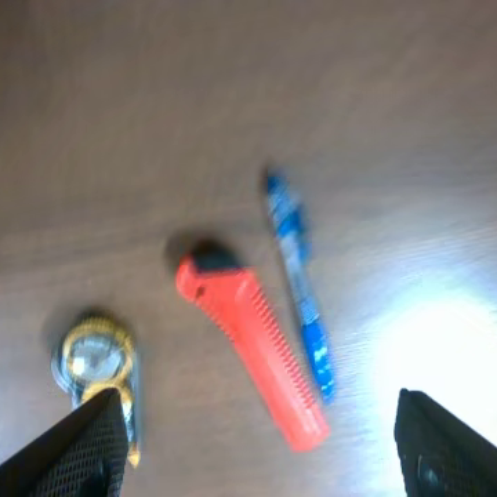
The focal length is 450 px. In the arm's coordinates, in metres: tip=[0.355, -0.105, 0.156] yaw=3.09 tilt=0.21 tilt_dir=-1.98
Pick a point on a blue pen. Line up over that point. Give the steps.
Blue pen: pixel (285, 202)
Spot straight below the gripper: (243, 242)
Gap right in the picture ≈ 0.023 m
Gap up in the picture ≈ 0.023 m
Picture right, in the arm's axes = (cos(yaw), sin(yaw)) = (cos(3.09), sin(3.09)) = (-0.999, 0.052)
Picture up, in the arm's axes = (-sin(yaw), cos(yaw)) = (-0.052, -0.999)
Move = gap right × picture right + gap up × picture up = 0.023 × (-0.999, 0.052) + 0.023 × (-0.052, -0.999) = (-0.024, -0.022) m
Goal = tip + move = (0.355, -0.105) + (-0.024, -0.022) = (0.331, -0.127) m
Length of the move = √((-0.024)² + (-0.022)²) = 0.033 m
Lined up before moving (within 0.02 m)? 0.033 ≥ 0.02, so no
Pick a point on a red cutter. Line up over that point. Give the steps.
Red cutter: pixel (217, 283)
Spot straight below the gripper: (243, 242)
Gap right in the picture ≈ -0.014 m
Gap up in the picture ≈ -0.020 m
Picture right, in the arm's axes = (cos(yaw), sin(yaw)) = (cos(3.09), sin(3.09)) = (-0.999, 0.052)
Picture up, in the arm's axes = (-sin(yaw), cos(yaw)) = (-0.052, -0.999)
Move = gap right × picture right + gap up × picture up = -0.014 × (-0.999, 0.052) + (-0.020) × (-0.052, -0.999) = (0.015, 0.019) m
Goal = tip + move = (0.355, -0.105) + (0.015, 0.019) = (0.370, -0.086) m
Length of the move = √(0.015² + 0.019²) = 0.024 m
Lined up before moving (within 0.02 m)? 0.024 ≥ 0.02, so no
